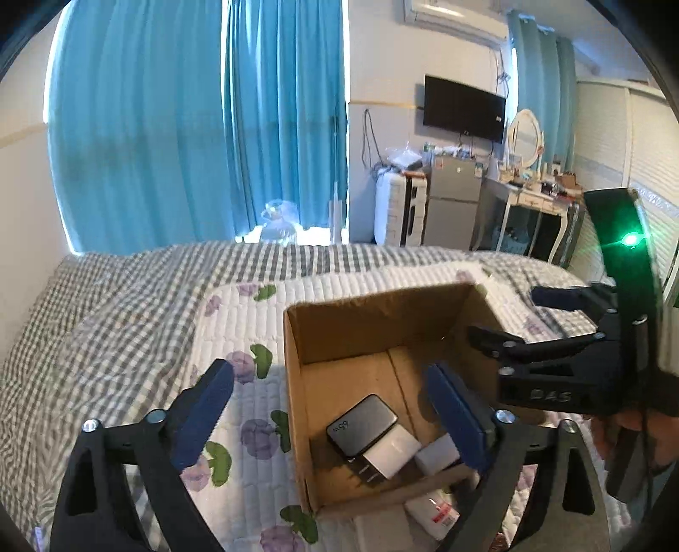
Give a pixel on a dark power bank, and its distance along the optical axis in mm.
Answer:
(363, 424), 230 mm

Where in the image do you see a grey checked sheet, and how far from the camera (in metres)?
[106,306], 0.334 metres

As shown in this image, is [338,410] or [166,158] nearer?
[338,410]

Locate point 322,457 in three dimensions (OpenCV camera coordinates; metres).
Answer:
(-0.008, 0.173, 0.231)

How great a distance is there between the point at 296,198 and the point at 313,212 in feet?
0.63

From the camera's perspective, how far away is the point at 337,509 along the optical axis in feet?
0.42

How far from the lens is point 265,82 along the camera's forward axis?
150.2 centimetres

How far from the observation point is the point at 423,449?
0.22 metres

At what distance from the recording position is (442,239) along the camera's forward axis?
5.716ft

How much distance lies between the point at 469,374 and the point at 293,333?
0.22 meters

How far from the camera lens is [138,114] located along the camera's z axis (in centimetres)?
69.7

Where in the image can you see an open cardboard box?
(296, 382)

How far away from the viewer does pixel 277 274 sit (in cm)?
44.9

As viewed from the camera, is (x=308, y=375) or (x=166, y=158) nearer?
(x=308, y=375)

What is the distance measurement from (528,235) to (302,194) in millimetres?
2076

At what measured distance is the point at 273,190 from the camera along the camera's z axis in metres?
2.02

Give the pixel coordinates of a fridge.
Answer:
(454, 204)

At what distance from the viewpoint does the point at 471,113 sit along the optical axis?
1.44 meters

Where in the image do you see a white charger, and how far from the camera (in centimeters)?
(392, 452), 21.8 centimeters

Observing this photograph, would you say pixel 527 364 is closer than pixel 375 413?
Yes

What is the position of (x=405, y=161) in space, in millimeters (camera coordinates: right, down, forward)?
(498, -846, 1507)

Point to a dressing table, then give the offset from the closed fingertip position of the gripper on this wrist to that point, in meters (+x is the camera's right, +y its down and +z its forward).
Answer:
(539, 199), offset (1.558, -0.714, 1.252)

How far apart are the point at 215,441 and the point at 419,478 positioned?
0.21 meters
